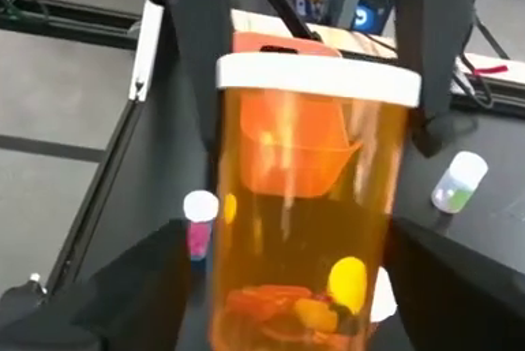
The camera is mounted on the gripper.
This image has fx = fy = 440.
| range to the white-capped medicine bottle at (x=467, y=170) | 44 cm. |
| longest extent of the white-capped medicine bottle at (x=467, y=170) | 7 cm. |
